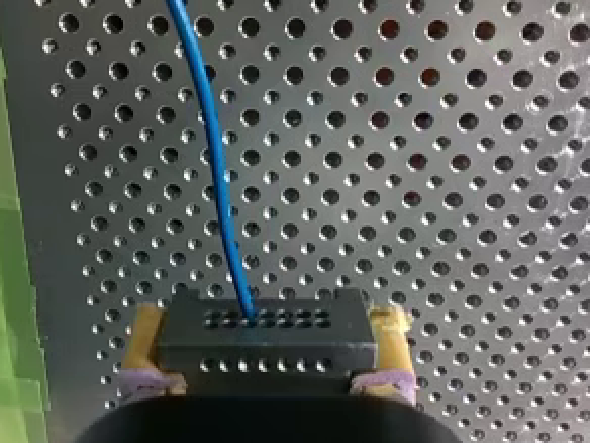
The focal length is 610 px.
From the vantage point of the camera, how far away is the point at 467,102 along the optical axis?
11.48 inches

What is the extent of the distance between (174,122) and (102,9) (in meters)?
0.06

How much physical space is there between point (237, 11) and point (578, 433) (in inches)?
12.97

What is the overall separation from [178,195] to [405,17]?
5.50 inches

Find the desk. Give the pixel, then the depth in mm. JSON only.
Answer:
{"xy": [487, 183], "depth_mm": 311}

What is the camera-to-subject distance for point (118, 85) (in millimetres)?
288

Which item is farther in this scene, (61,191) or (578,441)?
(578,441)

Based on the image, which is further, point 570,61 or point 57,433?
point 57,433

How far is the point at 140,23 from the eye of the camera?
27.4 centimetres

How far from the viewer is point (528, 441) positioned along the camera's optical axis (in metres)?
0.40

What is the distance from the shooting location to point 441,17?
0.899 ft

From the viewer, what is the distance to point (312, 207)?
1.046 feet

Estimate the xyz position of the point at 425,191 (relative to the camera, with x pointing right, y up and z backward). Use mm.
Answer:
(66, 15, -314)

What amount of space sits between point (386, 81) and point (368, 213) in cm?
6.8

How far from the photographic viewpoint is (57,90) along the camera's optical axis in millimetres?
292

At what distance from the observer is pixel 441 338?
358mm

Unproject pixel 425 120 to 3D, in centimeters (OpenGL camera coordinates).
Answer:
(6.3, 4.9, -30.1)
